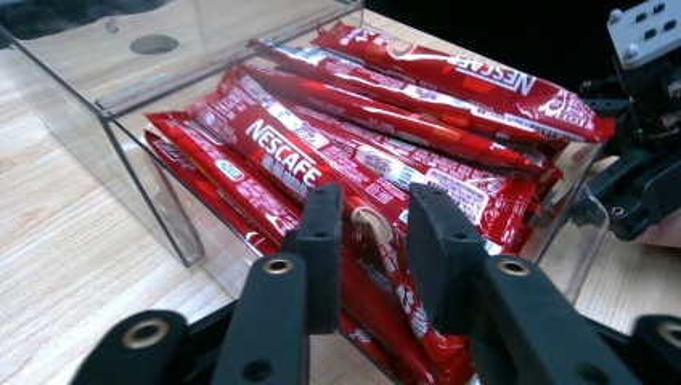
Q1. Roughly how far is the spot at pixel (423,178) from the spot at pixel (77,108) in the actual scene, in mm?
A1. 140 mm

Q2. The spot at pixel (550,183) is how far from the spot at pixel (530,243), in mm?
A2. 29 mm

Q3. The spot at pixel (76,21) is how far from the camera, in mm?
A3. 242 mm

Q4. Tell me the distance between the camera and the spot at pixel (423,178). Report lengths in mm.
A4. 133 mm

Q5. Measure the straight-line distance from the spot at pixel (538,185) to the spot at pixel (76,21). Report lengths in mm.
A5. 306 mm

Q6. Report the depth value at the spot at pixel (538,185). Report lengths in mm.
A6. 131 mm

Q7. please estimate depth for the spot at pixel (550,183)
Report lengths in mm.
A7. 136 mm

